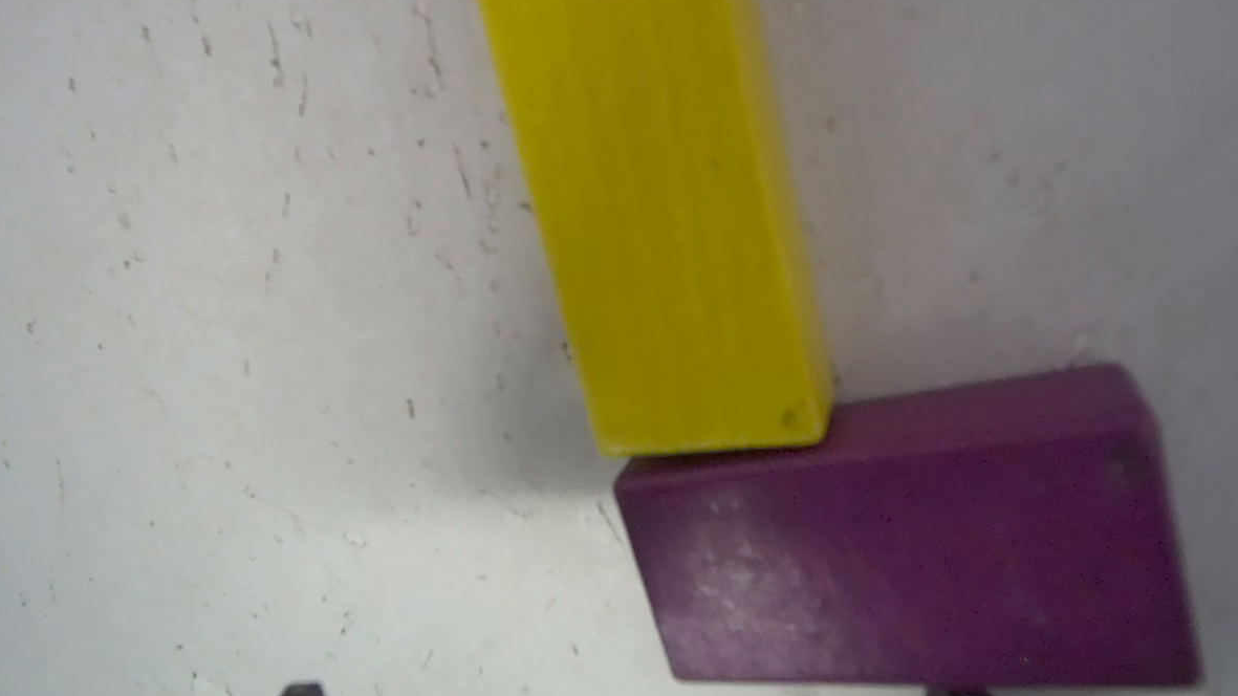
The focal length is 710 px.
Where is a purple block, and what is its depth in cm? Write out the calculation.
Position in the image: (914, 542)
Opposite edges: (650, 603), (1174, 520)
Size in pixels = √((1174 - 650)² + (603 - 520)²) = 531 px
Actual size ≈ 5.9 cm
Depth = focal length × actual size / size in pixels = 710 × 5.9 / 531 = 7.9 cm
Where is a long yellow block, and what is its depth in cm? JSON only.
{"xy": [642, 81], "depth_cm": 7.7}
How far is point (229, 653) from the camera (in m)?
0.168
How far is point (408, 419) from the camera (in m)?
0.124
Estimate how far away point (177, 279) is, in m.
0.137
